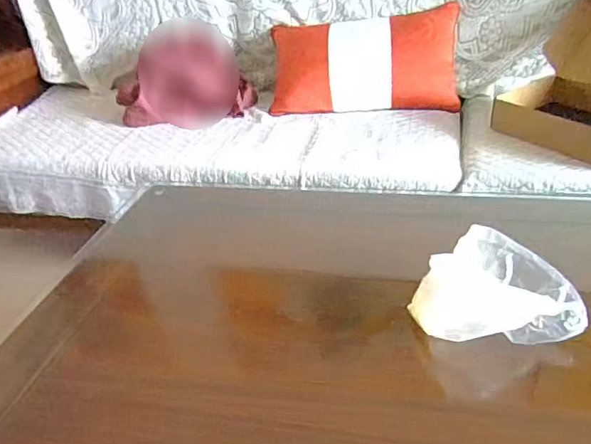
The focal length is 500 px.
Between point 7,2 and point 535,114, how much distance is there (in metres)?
1.96

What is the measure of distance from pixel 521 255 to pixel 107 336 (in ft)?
1.75

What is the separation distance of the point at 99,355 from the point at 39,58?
1.63m

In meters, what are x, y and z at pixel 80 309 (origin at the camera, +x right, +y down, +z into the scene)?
(-0.289, 0.122, 0.693)

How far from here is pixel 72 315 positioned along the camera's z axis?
2.236 feet

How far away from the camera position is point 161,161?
1.38 meters

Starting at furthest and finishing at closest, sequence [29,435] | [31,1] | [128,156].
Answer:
[31,1], [128,156], [29,435]

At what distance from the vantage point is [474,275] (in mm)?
607

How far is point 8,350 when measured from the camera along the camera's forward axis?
0.64 metres

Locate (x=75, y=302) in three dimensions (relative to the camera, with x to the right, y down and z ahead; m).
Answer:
(-0.298, 0.115, 0.703)

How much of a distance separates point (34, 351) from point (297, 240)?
0.47 m

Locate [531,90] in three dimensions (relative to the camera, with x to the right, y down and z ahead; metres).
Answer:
(0.668, -0.361, 1.420)

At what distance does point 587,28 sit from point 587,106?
334mm

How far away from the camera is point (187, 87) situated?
157.0 centimetres

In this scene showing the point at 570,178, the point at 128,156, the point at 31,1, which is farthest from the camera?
the point at 31,1

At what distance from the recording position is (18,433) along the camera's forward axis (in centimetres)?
52.8

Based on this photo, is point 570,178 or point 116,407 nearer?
point 116,407

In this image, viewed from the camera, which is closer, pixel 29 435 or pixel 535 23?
pixel 29 435

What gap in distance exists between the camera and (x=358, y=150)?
1.31 m

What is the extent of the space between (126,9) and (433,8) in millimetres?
1004

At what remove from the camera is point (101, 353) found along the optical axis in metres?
0.62

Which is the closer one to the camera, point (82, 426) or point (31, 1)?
point (82, 426)

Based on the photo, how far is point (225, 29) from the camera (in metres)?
1.79
